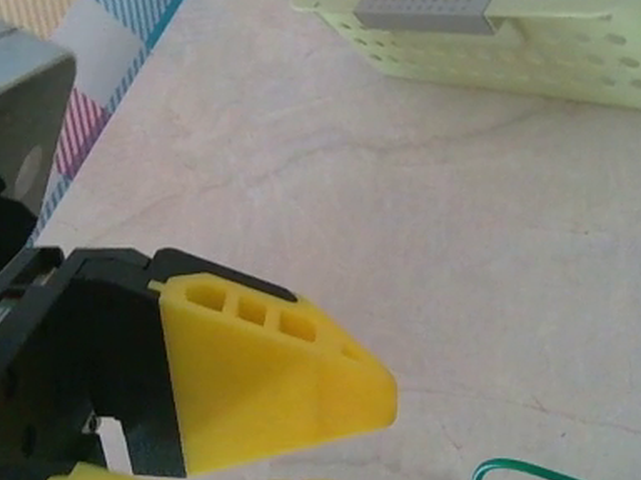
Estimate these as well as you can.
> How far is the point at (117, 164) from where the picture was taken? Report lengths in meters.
0.60 meters
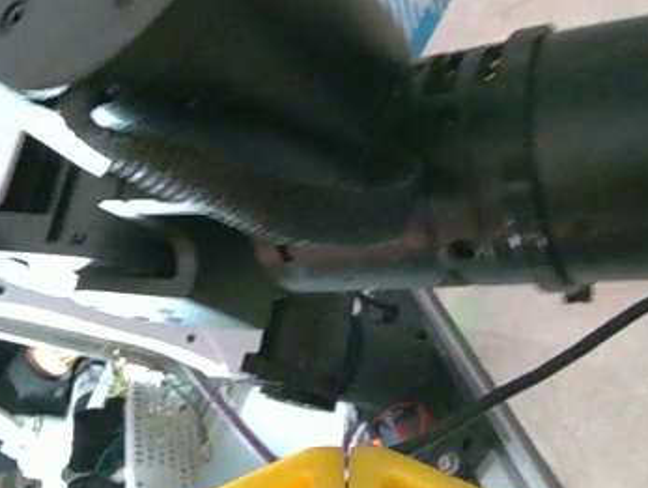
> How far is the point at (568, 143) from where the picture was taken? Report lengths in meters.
0.14 meters
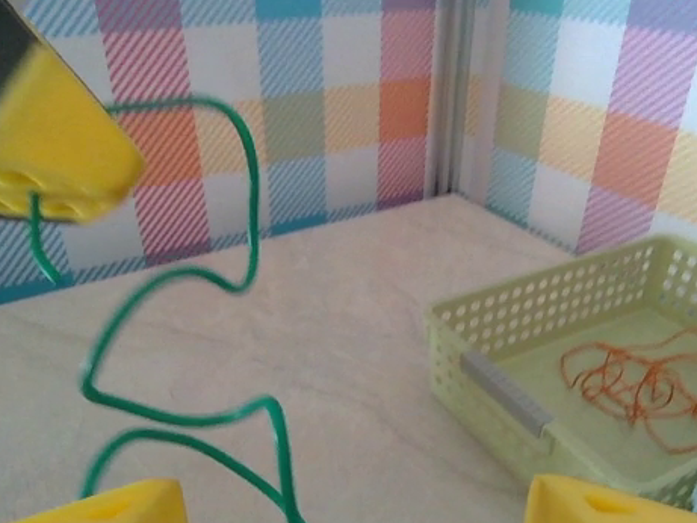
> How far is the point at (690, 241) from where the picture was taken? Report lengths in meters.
0.56 meters
